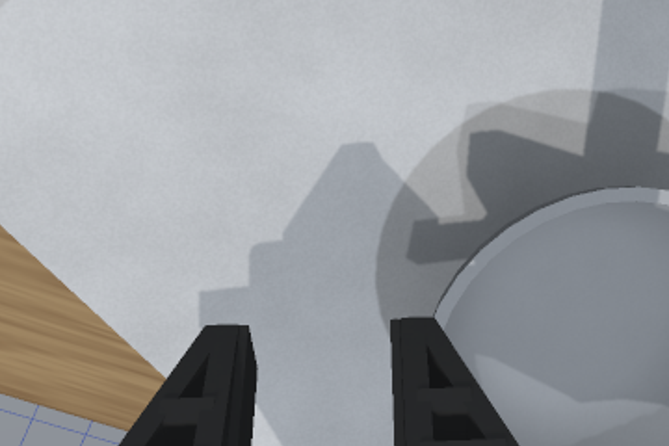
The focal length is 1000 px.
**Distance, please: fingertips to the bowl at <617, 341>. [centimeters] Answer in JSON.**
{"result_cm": 11.4}

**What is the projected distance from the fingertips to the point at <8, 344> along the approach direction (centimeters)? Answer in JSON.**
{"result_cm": 4.4}

